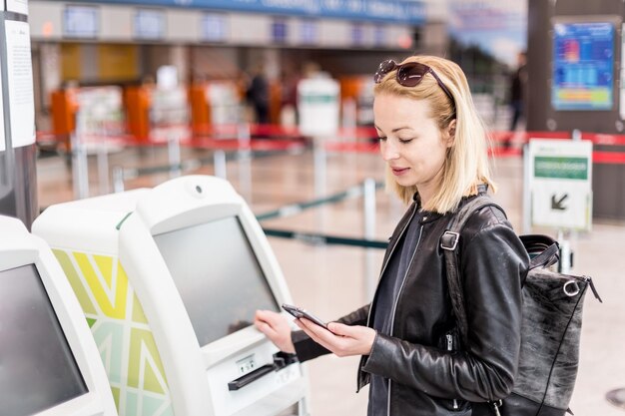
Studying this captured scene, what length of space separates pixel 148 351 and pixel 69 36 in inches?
473

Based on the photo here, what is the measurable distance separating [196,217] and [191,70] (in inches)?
708

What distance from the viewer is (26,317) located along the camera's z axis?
1.80 meters

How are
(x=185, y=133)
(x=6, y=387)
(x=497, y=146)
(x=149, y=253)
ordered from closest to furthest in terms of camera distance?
(x=6, y=387) → (x=149, y=253) → (x=497, y=146) → (x=185, y=133)

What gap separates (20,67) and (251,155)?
7.02 metres

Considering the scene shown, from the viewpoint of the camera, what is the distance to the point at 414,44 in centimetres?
2409

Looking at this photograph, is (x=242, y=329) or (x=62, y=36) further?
(x=62, y=36)

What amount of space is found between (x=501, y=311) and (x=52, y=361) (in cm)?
98

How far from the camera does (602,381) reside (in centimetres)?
448

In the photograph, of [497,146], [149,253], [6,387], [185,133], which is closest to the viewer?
[6,387]

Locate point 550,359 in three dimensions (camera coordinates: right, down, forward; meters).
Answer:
(0.53, 0.34, 1.83)

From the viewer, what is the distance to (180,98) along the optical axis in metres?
16.5

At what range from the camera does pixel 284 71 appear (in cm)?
2330

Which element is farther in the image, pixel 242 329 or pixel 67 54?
pixel 67 54

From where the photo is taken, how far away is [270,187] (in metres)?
12.5

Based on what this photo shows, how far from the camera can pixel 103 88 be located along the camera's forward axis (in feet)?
52.7

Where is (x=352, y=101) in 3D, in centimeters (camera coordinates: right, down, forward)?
(97, -256, 1984)

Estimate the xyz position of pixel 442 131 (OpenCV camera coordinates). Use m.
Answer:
(0.30, -0.18, 1.89)

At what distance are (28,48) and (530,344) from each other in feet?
5.97

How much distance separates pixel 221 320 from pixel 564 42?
23.3 ft

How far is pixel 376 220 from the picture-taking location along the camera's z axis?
371 inches

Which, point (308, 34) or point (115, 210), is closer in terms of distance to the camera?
point (115, 210)

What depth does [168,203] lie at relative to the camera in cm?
215
